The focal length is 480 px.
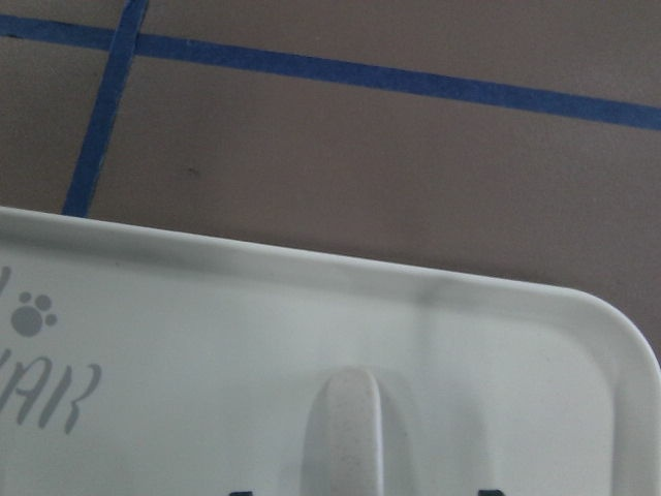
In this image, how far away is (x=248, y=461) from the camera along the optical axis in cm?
16.5

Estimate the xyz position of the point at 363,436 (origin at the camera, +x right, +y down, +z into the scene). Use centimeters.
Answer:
(1.1, 6.4, 16.5)

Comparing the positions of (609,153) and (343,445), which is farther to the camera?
(609,153)

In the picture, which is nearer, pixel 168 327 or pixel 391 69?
pixel 168 327

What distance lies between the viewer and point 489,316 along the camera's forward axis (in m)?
0.174

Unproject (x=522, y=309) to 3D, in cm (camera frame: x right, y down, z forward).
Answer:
(6.9, 2.1, 17.3)

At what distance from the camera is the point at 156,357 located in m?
0.173

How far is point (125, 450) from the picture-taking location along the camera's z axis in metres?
0.166

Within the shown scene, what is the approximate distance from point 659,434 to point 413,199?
0.118m

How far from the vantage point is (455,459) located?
0.165m

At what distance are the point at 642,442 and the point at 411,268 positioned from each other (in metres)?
0.099

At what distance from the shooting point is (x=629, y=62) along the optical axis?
0.649 ft

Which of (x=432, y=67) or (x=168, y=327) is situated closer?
(x=168, y=327)

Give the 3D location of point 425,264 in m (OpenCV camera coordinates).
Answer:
(0.035, 0.005, 0.181)

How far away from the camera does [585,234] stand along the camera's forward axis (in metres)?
0.183

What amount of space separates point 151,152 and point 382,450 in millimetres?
142

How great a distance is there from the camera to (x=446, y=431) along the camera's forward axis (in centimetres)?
16.7

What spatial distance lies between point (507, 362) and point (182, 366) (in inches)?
4.57

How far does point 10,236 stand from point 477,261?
0.577 ft

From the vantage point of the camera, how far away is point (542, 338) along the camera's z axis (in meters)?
0.172

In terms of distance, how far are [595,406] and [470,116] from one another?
0.118m
